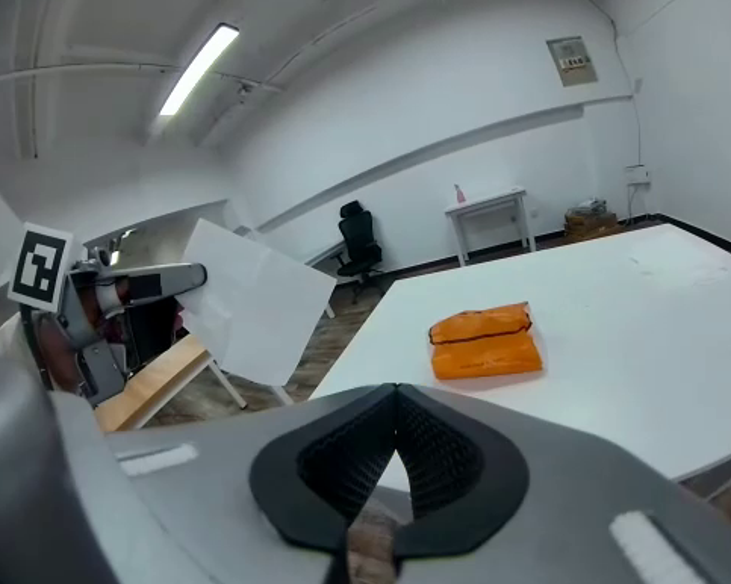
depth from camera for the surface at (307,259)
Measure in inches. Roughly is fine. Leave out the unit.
99
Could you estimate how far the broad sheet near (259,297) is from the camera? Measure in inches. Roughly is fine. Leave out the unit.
9
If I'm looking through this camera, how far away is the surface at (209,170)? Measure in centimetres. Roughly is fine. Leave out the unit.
289
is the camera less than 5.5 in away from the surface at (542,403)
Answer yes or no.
No
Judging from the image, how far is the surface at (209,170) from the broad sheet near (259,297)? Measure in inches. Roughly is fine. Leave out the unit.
155
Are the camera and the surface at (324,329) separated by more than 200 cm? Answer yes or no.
Yes
